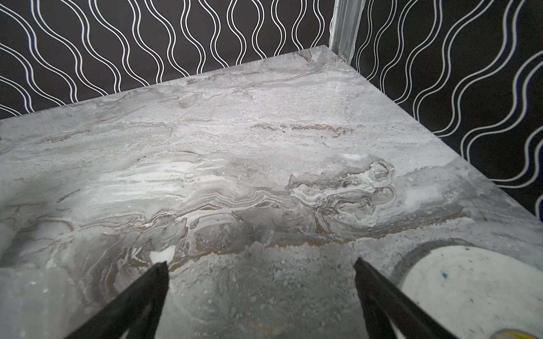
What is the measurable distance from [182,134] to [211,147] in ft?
0.178

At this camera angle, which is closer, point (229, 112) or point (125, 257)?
point (125, 257)

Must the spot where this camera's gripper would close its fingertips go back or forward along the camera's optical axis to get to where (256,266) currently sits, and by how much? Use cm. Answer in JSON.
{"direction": "forward", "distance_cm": 5.1}

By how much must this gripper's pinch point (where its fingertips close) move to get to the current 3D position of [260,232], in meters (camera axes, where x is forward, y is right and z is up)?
(0.067, -0.005, -0.001)

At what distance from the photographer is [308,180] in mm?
190

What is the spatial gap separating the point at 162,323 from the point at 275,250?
90 millimetres

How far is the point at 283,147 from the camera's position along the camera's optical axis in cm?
22.2

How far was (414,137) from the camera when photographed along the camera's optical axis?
0.211 meters

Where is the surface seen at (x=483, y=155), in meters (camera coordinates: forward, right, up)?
(0.222, 0.255, 0.013)

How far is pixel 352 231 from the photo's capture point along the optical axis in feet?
0.509

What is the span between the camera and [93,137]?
0.271 metres

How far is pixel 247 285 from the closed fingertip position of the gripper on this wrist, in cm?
5.5

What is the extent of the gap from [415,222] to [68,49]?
1.743ft

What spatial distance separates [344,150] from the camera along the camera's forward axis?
210mm

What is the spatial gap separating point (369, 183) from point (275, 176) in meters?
0.090

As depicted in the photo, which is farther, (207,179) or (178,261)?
(207,179)

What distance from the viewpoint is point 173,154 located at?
9.14 inches

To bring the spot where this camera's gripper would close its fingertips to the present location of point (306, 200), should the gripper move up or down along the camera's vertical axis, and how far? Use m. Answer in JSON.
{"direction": "up", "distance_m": 0.022}

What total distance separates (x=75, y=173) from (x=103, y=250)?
122 mm

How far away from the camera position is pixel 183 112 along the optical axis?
0.944 feet

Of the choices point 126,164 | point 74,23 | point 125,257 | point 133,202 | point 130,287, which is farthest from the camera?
point 74,23

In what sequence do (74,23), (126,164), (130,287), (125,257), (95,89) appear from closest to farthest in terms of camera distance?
(130,287)
(125,257)
(126,164)
(74,23)
(95,89)

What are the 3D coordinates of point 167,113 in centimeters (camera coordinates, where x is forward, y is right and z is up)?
(29.1, -15.1, 7.7)

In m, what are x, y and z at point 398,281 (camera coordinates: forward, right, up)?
(0.131, 0.092, -0.074)

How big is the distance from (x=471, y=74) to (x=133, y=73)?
1.677 feet

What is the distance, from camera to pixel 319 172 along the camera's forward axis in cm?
19.5

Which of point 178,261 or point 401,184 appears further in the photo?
point 401,184
